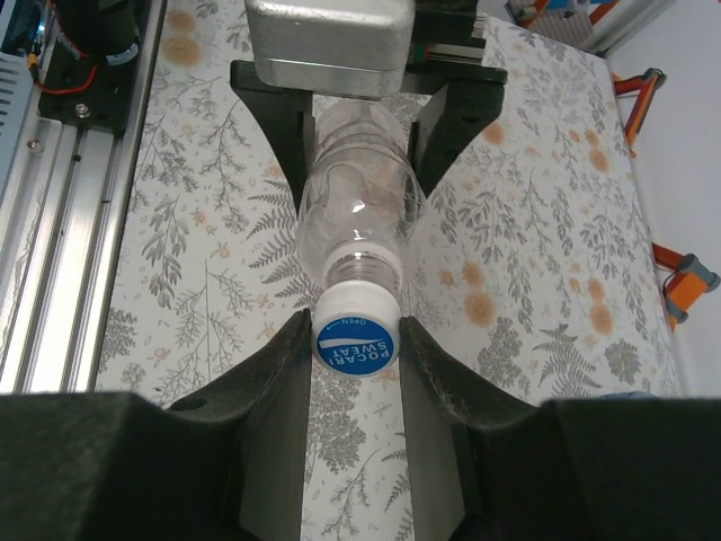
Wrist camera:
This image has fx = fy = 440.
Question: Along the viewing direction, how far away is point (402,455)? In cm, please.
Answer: about 42.9 centimetres

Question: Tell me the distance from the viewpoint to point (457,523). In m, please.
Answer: about 0.070 metres

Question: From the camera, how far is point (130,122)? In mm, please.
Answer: about 430 millimetres

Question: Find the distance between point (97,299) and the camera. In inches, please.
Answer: about 14.7 inches

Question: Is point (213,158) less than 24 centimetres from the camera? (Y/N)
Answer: N

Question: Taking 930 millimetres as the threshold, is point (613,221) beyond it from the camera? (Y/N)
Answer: N

